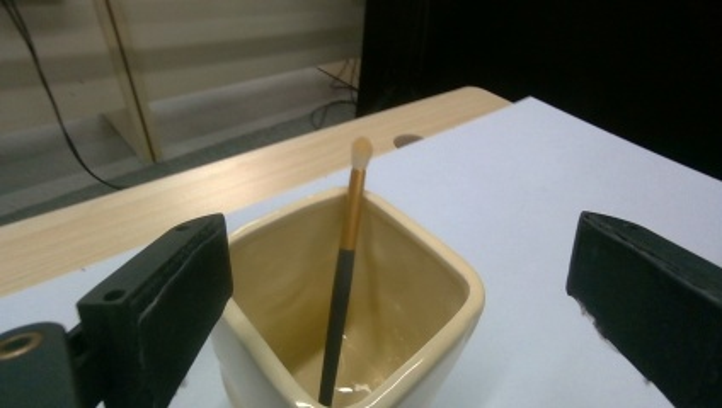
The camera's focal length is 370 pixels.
Pixel [97, 135]: how much farther than the makeup brush at [346, 274]?
Answer: My estimate is 130.2 cm.
depth from camera for the cream square cup at [429, 259]
Answer: I'd say 14.9 cm.
Which of pixel [288, 90] or pixel [33, 102] is the shorter distance from the camera?
Answer: The nearer one is pixel [33, 102].
Quick one: depth of pixel [285, 90]?
Answer: Its depth is about 192.8 cm.
how much farther is pixel [257, 204] compared to pixel [223, 318]
Answer: Roughly 20.6 cm.
Quick check: how far is the makeup brush at [346, 274] from the cream square cup at [429, 259]?
Answer: I get 3.7 cm.
